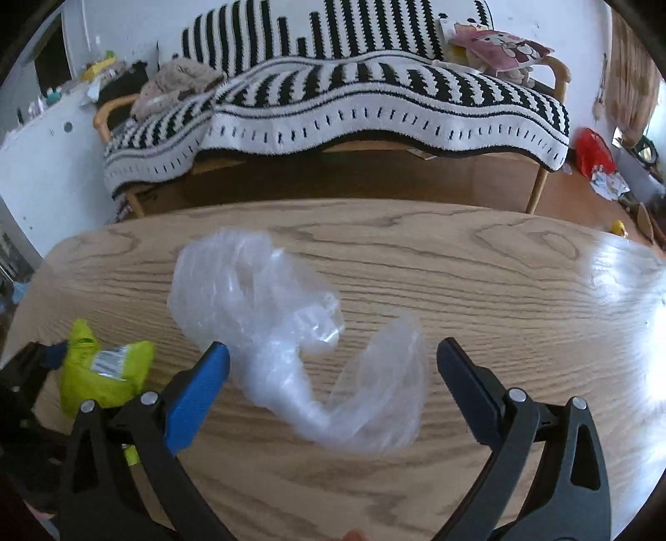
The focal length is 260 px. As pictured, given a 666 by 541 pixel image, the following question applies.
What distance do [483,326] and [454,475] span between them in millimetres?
84

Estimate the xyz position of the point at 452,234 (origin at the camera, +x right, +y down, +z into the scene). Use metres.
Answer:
(0.085, -0.029, 0.170)

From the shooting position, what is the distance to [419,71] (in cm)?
48.4

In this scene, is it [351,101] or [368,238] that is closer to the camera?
[368,238]

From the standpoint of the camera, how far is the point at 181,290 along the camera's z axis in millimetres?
125

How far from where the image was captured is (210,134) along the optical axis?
1.745ft

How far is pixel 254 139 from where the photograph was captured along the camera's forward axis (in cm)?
56.0

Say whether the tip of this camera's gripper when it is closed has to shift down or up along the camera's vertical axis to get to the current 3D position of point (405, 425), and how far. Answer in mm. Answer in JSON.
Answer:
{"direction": "down", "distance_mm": 34}

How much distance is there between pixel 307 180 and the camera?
1110mm

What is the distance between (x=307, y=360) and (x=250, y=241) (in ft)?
0.23

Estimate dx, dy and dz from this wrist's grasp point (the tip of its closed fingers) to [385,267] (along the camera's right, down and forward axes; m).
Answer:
(0.031, -0.040, 0.029)

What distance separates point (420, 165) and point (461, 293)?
1.12 meters

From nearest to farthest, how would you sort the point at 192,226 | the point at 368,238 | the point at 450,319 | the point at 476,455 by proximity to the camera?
the point at 476,455
the point at 450,319
the point at 368,238
the point at 192,226

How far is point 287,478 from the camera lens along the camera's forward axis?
89mm

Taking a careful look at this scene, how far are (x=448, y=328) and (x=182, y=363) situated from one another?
6.21 inches

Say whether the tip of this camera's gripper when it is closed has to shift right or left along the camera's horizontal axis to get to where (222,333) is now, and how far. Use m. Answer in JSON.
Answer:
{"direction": "left", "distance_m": 0.053}

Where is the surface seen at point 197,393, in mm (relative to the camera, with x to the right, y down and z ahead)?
(-49, 43, 75)

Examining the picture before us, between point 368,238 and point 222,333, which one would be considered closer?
point 222,333

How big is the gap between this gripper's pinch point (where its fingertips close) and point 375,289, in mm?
41

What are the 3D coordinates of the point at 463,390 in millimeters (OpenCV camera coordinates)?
(49, 44, 80)

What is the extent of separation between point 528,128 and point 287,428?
831mm

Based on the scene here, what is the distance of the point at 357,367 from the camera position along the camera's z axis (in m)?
0.12

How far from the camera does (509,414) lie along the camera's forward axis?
0.186ft

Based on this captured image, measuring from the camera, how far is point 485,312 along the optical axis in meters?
0.13

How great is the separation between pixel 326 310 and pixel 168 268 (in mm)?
152

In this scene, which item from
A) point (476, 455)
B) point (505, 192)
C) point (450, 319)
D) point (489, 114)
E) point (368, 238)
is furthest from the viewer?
point (505, 192)

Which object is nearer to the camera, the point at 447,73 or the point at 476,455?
the point at 476,455
